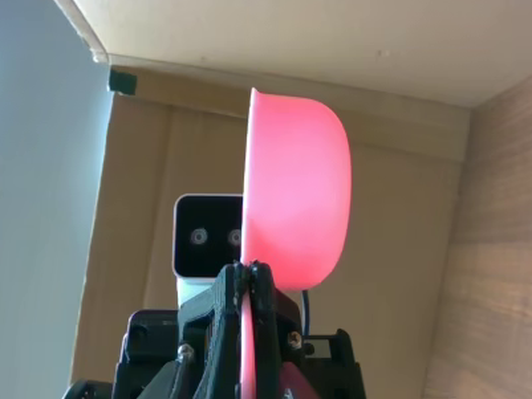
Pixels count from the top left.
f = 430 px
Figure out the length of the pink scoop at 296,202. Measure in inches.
Approximately 2.7 in.

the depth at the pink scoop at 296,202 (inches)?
Approximately 5.4 in.

